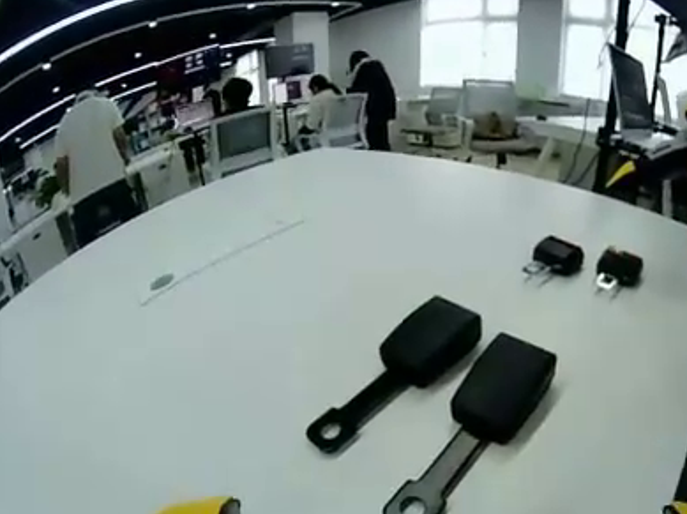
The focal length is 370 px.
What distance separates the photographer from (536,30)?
3.297 meters

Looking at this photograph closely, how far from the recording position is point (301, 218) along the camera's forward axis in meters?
0.607

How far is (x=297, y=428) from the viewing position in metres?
0.243

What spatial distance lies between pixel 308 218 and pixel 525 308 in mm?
379

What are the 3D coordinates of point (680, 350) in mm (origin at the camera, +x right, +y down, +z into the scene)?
(304, 75, 232)

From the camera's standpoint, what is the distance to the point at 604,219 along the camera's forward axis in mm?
500

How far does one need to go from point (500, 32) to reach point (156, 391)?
15.658ft

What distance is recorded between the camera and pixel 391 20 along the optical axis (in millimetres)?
4672

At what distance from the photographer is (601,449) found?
177 mm

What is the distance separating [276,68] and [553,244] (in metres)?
5.513

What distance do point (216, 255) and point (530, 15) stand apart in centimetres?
446.4

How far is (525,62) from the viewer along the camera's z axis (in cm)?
353.0

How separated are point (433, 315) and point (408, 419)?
0.090 meters

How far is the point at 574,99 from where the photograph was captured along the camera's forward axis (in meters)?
3.264

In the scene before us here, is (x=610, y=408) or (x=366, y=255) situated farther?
(x=366, y=255)

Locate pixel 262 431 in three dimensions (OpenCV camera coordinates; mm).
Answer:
(-64, 119, 244)

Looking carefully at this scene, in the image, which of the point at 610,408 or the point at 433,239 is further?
the point at 433,239

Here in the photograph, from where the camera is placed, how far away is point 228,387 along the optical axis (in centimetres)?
28.6

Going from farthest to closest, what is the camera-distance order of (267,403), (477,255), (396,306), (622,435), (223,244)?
(223,244)
(477,255)
(396,306)
(267,403)
(622,435)

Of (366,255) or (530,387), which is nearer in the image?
(530,387)

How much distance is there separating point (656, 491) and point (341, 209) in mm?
568

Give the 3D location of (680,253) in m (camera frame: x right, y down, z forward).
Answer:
(0.481, -0.030, 0.384)

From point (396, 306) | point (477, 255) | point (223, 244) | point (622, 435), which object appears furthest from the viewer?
point (223, 244)
